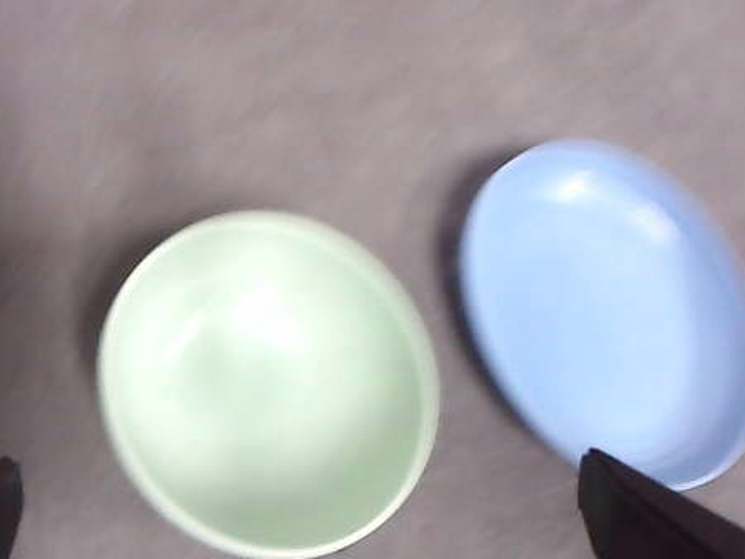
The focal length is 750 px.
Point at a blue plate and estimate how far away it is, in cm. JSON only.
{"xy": [614, 318], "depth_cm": 43.6}
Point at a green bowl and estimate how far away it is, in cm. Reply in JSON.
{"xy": [270, 376], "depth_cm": 34.3}
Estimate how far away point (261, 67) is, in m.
0.412
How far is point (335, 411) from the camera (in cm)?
33.7
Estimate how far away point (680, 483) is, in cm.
38.9
